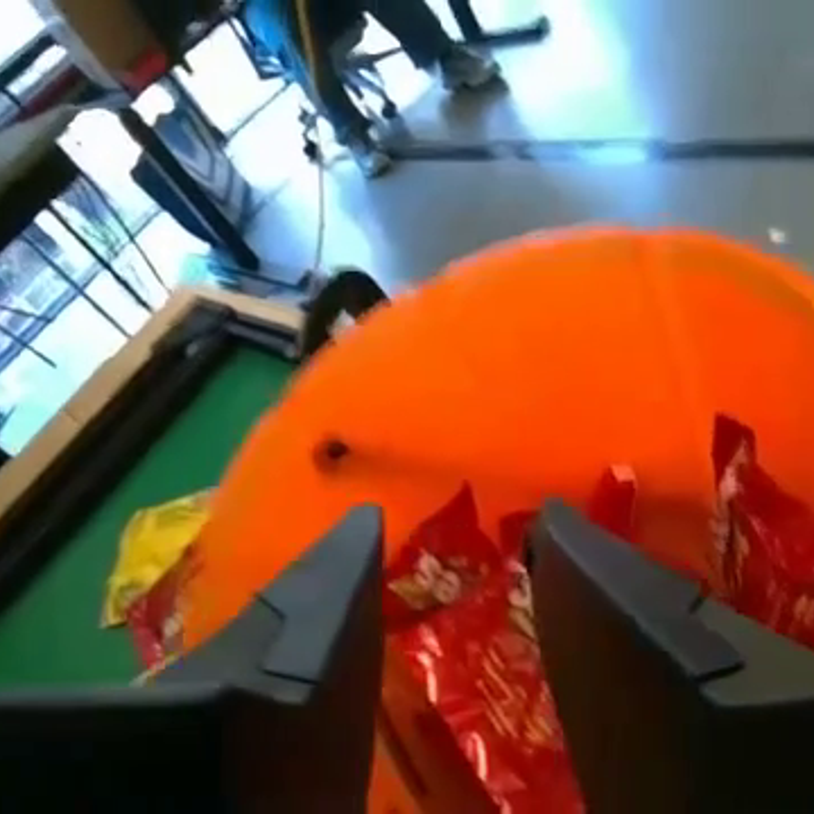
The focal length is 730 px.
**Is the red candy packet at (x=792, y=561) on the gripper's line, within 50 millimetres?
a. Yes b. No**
b

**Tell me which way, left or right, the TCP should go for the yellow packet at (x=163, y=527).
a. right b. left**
b

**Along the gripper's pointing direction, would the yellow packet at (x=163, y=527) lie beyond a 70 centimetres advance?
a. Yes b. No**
b

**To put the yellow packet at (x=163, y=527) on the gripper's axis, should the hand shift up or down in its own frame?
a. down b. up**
a

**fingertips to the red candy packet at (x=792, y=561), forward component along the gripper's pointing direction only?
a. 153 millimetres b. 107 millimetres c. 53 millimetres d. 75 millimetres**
d

